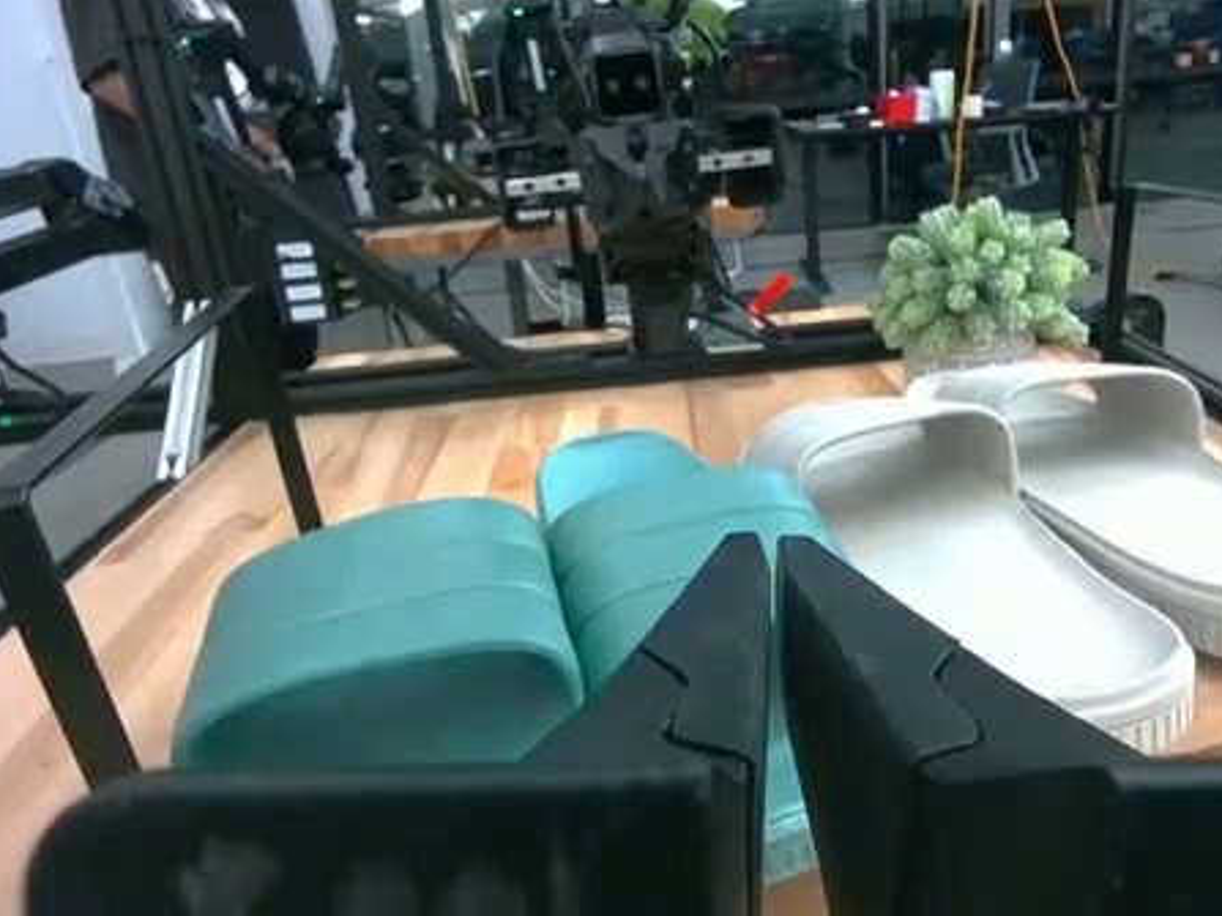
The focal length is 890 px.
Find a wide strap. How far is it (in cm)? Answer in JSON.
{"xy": [1144, 397], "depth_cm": 39.6}
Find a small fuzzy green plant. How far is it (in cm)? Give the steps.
Location: (980, 274)
Endpoints: (881, 285), (1085, 265)
Span in pixels = sqrt((1085 - 881)**2 + (285 - 265)**2) = 205 px
Physical span ~ 13.8 cm
Depth = focal length * physical span / span in pixels = 890 * 13.8 / 205 = 59.9 cm
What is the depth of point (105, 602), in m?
0.484
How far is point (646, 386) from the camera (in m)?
0.759
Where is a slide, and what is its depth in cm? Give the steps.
Location: (903, 463)
Endpoints: (832, 401), (1179, 731)
Span in pixels = sqrt((1179 - 832)**2 + (731 - 401)**2) = 479 px
Physical span ~ 18.0 cm
Depth = focal length * physical span / span in pixels = 890 * 18.0 / 479 = 33.4 cm
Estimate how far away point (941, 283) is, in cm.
61.0
